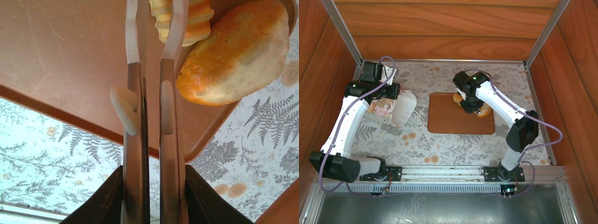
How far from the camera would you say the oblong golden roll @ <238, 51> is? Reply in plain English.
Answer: From the viewpoint of this photo, the oblong golden roll @ <238, 51> is 17.6 centimetres away.
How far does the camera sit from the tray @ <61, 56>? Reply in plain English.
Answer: From where the picture was taken, the tray @ <61, 56> is about 20.1 centimetres away.
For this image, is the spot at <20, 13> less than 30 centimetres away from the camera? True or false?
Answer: true
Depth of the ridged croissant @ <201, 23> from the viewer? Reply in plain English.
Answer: In camera coordinates, the ridged croissant @ <201, 23> has a depth of 18.8 centimetres.
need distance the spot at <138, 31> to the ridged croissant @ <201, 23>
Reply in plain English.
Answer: The ridged croissant @ <201, 23> lies at a distance from the spot at <138, 31> of about 11.5 centimetres.
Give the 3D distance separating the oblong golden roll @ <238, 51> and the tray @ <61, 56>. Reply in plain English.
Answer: The estimated distance from the tray @ <61, 56> to the oblong golden roll @ <238, 51> is 18.6 centimetres.
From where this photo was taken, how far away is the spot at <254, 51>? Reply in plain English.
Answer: The estimated depth of the spot at <254, 51> from the camera is 17.4 centimetres.
